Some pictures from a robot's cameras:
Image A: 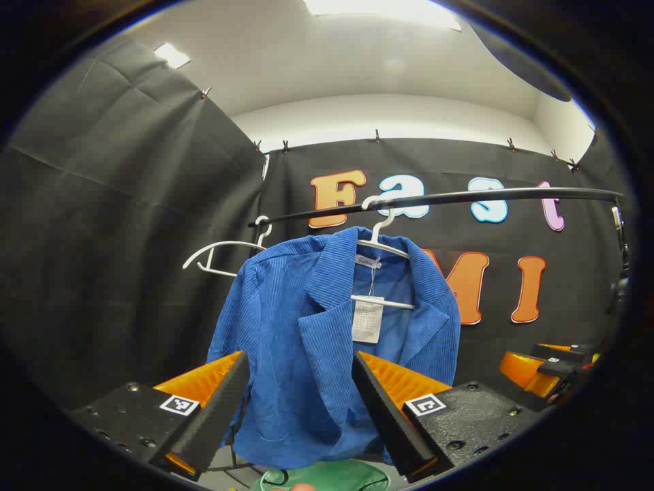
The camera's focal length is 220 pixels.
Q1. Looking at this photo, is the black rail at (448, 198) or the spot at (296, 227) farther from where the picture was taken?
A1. The spot at (296, 227)

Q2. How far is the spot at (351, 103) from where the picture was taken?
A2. 1854 mm

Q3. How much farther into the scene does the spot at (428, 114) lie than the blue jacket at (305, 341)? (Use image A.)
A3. 1206 mm

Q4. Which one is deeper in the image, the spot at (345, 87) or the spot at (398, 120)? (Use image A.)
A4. The spot at (345, 87)

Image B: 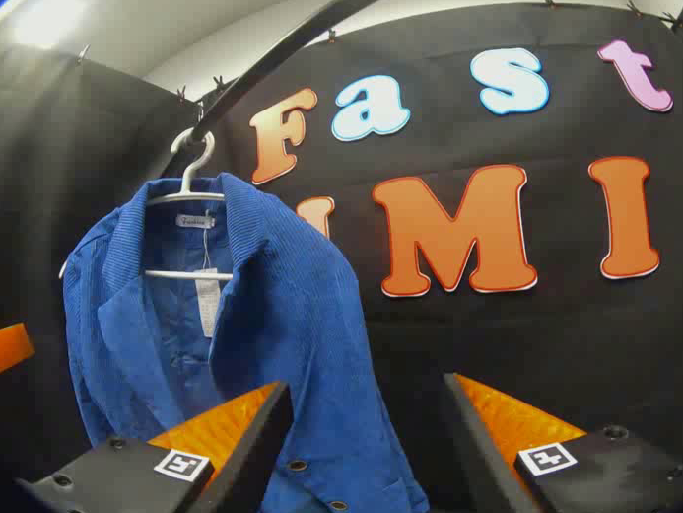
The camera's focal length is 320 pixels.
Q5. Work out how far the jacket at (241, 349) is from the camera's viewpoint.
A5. 298 mm

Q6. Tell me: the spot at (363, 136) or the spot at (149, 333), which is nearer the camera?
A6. The spot at (149, 333)

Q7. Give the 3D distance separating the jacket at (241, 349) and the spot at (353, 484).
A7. 226 mm

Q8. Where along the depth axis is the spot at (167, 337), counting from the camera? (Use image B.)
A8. 349 mm

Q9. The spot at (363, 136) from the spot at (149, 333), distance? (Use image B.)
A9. 721 mm

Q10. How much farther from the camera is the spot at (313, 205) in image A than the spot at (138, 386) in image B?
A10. 775 mm

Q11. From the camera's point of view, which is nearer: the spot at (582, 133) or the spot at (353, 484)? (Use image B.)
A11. The spot at (353, 484)

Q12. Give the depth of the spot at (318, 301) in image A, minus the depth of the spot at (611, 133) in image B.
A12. -151 mm

